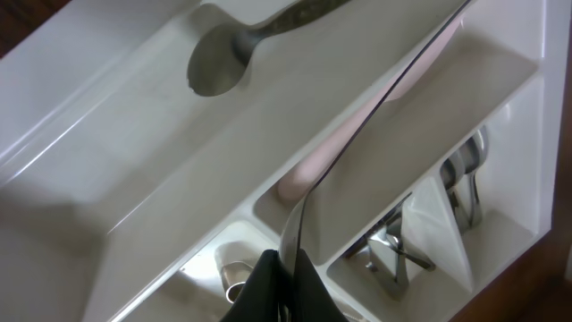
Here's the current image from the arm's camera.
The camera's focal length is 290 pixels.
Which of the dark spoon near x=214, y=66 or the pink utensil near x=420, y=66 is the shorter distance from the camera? the dark spoon
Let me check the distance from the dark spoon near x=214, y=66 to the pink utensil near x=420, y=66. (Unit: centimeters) ~13.5 centimeters
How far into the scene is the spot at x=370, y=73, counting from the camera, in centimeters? ~13.3 centimeters
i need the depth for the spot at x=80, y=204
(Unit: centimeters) ~14.5 centimeters
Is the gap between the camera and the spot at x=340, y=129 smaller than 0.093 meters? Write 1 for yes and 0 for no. 0
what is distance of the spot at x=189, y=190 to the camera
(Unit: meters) ~0.147 meters
